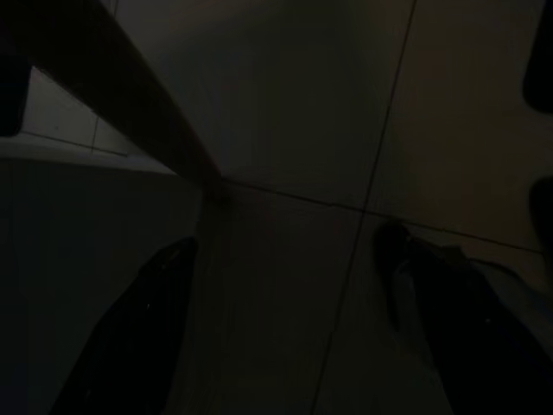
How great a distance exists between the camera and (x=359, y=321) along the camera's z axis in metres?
0.67

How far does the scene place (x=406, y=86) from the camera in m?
0.64

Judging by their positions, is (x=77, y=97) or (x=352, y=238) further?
(x=352, y=238)

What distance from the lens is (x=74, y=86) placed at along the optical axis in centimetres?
20.6

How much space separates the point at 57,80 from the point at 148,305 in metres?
0.18

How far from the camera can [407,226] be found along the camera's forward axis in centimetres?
65.1

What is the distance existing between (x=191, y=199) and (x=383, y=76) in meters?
0.42

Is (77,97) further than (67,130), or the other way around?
(67,130)

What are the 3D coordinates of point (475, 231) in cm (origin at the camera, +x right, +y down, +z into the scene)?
(36.6, 4.1, 62.8)

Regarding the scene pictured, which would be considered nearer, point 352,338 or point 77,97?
point 77,97

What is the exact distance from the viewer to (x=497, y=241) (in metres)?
0.62

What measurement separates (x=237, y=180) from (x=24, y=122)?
0.53m

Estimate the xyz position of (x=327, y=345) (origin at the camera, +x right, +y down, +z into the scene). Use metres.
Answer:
(0.101, 0.273, 0.687)

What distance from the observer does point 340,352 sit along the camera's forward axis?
0.68 m

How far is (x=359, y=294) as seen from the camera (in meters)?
0.67

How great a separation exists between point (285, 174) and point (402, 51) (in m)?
0.32

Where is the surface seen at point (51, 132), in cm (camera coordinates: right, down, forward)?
(-52.1, -17.7, 78.6)

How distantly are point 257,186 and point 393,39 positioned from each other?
383 millimetres

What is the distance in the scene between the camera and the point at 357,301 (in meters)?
0.67

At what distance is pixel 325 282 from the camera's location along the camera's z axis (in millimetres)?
683

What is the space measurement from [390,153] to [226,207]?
13.47 inches
